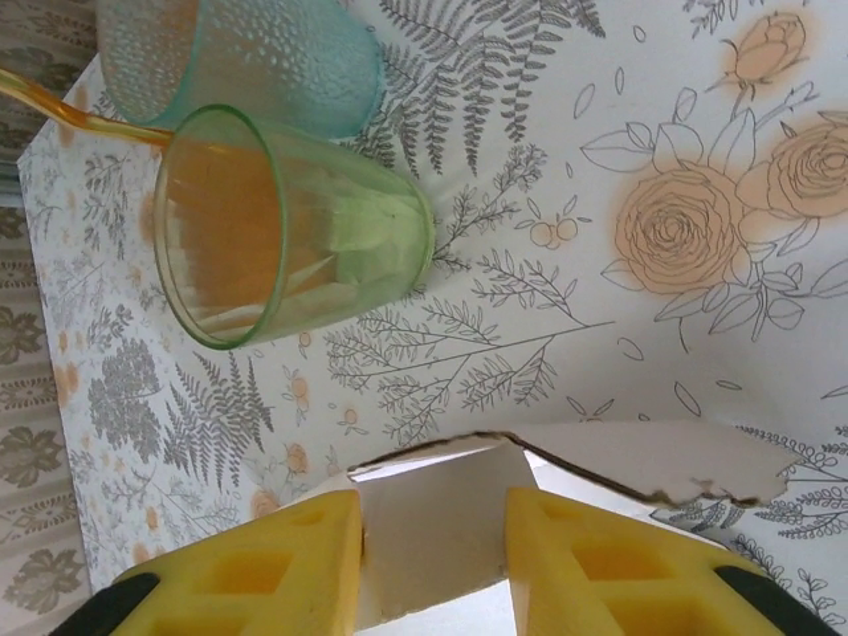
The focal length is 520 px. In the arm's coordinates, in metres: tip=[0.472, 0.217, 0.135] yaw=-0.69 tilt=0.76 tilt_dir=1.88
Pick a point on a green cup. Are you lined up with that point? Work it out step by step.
Green cup: at (285, 225)
Spot straight below the gripper: (434, 514)
Gap right in the picture ≈ -0.072 m
Gap up in the picture ≈ 0.060 m
Picture right, in the arm's axes = (cos(yaw), sin(yaw)) = (cos(-0.69), sin(-0.69)) = (0.771, -0.637)
Picture up, in the arm's axes = (-sin(yaw), cos(yaw)) = (0.637, 0.771)
Move = gap right × picture right + gap up × picture up = -0.072 × (0.771, -0.637) + 0.060 × (0.637, 0.771) = (-0.017, 0.092) m
New position = tip + move = (0.472, 0.217) + (-0.017, 0.092) = (0.455, 0.309) m
Distance to move = √((-0.017)² + 0.092²) = 0.094 m
Lined up (within 0.02 m)? 0.094 ≥ 0.02, so no
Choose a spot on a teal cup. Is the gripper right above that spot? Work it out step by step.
Teal cup: at (225, 53)
Spot straight below the gripper: (434, 514)
Gap right in the picture ≈ -0.101 m
Gap up in the picture ≈ 0.120 m
Picture right, in the arm's axes = (cos(yaw), sin(yaw)) = (cos(-0.69), sin(-0.69)) = (0.771, -0.637)
Picture up, in the arm's axes = (-sin(yaw), cos(yaw)) = (0.637, 0.771)
Move = gap right × picture right + gap up × picture up = -0.101 × (0.771, -0.637) + 0.120 × (0.637, 0.771) = (-0.001, 0.157) m
New position = tip + move = (0.472, 0.217) + (-0.001, 0.157) = (0.471, 0.374) m
Distance to move = √((-0.001)² + 0.157²) = 0.157 m
Lined up (within 0.02 m)? 0.157 ≥ 0.02, so no
